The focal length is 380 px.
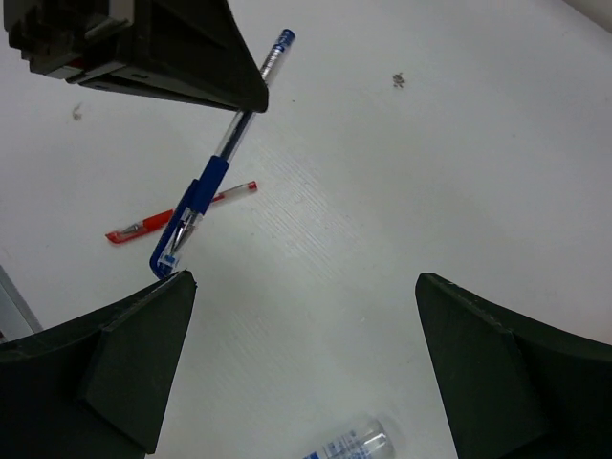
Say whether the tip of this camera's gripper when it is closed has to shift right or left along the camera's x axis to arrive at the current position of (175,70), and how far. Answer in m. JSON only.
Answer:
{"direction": "left", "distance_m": 0.050}

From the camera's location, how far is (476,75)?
1.417 feet

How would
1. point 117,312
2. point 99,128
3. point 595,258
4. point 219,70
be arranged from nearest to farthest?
1. point 117,312
2. point 219,70
3. point 595,258
4. point 99,128

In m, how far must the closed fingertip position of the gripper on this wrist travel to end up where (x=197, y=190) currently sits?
0.071

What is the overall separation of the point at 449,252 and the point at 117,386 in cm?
32.4

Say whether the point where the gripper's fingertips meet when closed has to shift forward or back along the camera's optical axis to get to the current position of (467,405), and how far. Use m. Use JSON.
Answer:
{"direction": "back", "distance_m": 0.047}

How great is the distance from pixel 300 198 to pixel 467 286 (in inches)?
6.95

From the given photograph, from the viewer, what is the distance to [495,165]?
391mm

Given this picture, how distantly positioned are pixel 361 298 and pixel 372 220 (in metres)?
0.077

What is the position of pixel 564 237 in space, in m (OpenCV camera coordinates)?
(0.256, 0.009, 0.365)

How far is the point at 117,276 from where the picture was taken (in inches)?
13.41

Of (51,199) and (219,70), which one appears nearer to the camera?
(219,70)

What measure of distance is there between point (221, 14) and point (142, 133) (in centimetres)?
26.4

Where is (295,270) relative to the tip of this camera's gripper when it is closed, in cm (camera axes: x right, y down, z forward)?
(-0.7, 1.8, 19.8)

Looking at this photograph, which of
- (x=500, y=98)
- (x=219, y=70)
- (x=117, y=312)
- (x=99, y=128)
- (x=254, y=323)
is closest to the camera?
(x=117, y=312)

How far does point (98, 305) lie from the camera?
33.1 centimetres

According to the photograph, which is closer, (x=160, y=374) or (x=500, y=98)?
(x=160, y=374)

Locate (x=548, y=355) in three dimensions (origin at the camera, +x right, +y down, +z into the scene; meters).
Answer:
(0.045, 0.023, 0.068)

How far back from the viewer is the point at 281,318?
1.088ft

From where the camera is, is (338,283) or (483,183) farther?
(483,183)

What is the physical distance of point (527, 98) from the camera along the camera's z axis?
0.422 metres

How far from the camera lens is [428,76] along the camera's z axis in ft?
1.407

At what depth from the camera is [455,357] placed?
4.32 inches

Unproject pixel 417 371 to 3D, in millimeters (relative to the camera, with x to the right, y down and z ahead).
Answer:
(98, 122, 319)

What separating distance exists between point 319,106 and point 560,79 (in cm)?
28.5

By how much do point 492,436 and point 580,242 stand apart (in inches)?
14.09

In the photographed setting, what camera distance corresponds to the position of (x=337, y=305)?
0.337 m
